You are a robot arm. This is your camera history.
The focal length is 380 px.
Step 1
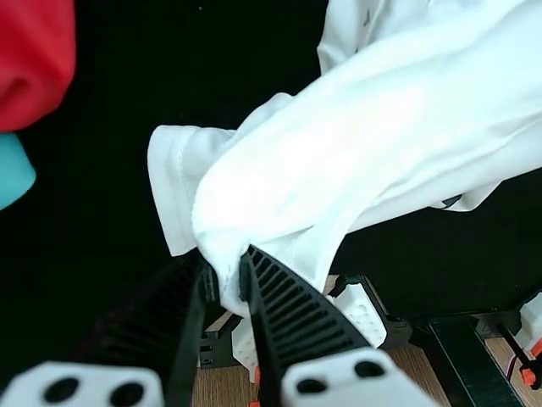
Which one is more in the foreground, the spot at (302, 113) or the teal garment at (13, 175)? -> the spot at (302, 113)
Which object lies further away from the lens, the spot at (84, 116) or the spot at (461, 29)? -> the spot at (84, 116)
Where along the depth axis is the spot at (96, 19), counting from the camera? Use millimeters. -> roughly 173 mm
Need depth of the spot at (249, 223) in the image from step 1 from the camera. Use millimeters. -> roughly 146 mm
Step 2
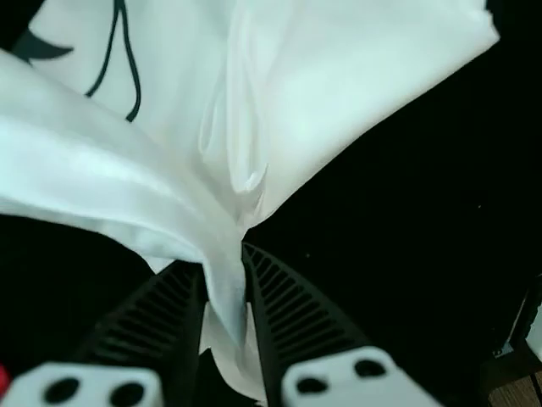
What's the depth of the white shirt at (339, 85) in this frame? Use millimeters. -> roughly 168 mm
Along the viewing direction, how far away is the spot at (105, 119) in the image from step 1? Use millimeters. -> roughly 194 mm
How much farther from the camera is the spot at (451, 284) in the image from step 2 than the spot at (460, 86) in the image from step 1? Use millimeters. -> 52 mm
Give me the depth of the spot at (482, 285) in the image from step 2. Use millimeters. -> roughly 216 mm
